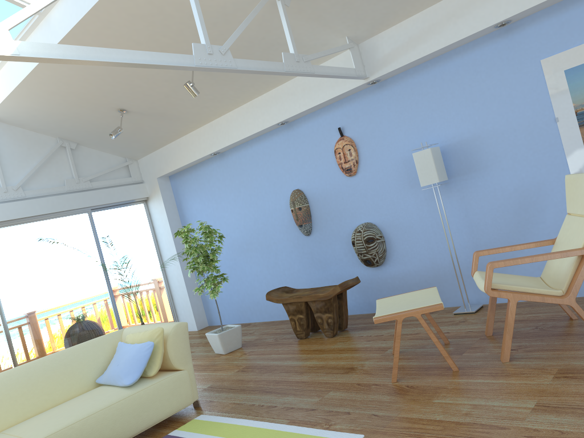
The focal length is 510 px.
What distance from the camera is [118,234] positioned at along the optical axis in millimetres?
6926

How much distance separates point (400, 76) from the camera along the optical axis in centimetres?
461

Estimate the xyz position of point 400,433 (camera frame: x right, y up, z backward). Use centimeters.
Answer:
(54, -107, -252)

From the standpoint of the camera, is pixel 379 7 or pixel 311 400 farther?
pixel 379 7

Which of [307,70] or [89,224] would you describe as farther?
[89,224]

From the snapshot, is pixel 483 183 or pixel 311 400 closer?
pixel 311 400

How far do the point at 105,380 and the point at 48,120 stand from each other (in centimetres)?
372

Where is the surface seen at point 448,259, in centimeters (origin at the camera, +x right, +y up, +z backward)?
(143, -37, -462)

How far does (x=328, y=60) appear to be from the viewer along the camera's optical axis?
4.85 metres

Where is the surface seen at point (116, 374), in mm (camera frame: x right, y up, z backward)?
(-1222, -1083, -3523)

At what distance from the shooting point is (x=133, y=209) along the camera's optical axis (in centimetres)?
716

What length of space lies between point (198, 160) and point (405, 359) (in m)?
3.93

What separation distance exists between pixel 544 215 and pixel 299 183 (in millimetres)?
2526

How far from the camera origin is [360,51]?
15.1ft

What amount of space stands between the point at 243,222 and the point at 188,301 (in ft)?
5.14

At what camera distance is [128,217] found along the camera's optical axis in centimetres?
708

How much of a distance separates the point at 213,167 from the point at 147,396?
3.65 meters

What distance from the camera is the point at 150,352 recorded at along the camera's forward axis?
3.53m

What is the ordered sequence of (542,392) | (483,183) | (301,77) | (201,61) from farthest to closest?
(301,77)
(483,183)
(201,61)
(542,392)

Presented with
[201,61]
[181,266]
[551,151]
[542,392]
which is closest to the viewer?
[542,392]

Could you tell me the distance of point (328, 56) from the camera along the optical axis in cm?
479

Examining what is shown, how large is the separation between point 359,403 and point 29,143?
17.4 ft

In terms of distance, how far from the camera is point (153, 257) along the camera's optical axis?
724 cm
